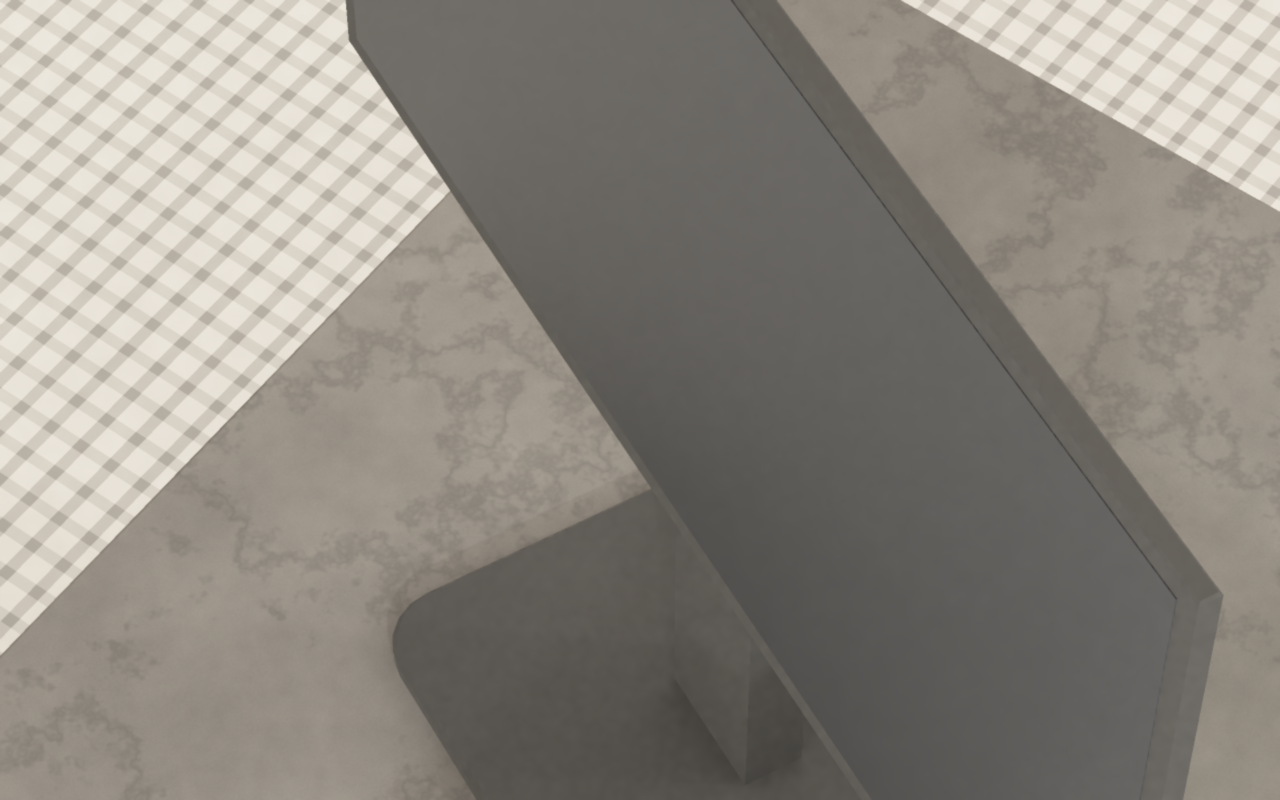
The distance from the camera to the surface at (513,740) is 1.72 metres.
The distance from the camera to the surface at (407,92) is 1.70 metres.
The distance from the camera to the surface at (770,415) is 1.46 metres.
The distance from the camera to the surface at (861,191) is 1.30 metres.
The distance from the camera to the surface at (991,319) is 1.26 metres.
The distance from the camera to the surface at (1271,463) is 1.81 metres.
